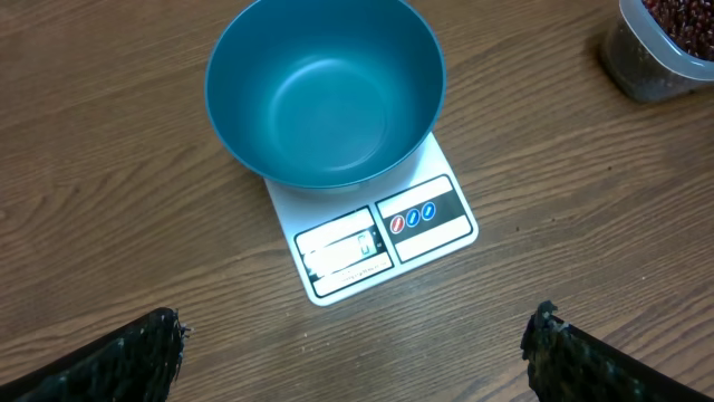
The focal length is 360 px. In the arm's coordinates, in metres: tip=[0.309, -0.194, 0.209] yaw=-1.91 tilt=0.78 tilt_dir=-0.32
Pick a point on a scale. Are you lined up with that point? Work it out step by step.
Scale: pixel (368, 229)
Spot straight below the gripper: (360, 326)
Error right in the picture ≈ 0.007 m
Error up in the picture ≈ 0.077 m
Picture right, in the arm's axes = (cos(yaw), sin(yaw)) = (cos(-1.91), sin(-1.91)) = (-0.333, -0.943)
Picture up, in the arm's axes = (-sin(yaw), cos(yaw)) = (0.943, -0.333)
Move = error right * picture right + error up * picture up = 0.007 * (-0.333, -0.943) + 0.077 * (0.943, -0.333) = (0.070, -0.032) m
New position = tip + move = (0.309, -0.194) + (0.070, -0.032) = (0.379, -0.226) m
Length of the move = sqrt(0.070^2 + (-0.032)^2) = 0.077 m
Lined up (within 0.02 m)? 0.077 >= 0.02, so no
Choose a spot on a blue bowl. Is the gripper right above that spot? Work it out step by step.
Blue bowl: pixel (326, 74)
Spot straight below the gripper: (360, 326)
Error right in the picture ≈ -0.030 m
Error up in the picture ≈ 0.208 m
Picture right, in the arm's axes = (cos(yaw), sin(yaw)) = (cos(-1.91), sin(-1.91)) = (-0.333, -0.943)
Picture up, in the arm's axes = (-sin(yaw), cos(yaw)) = (0.943, -0.333)
Move = error right * picture right + error up * picture up = -0.030 * (-0.333, -0.943) + 0.208 * (0.943, -0.333) = (0.206, -0.041) m
New position = tip + move = (0.309, -0.194) + (0.206, -0.041) = (0.515, -0.235) m
Length of the move = sqrt(0.206^2 + (-0.041)^2) = 0.210 m
Lined up (within 0.02 m)? 0.210 >= 0.02, so no
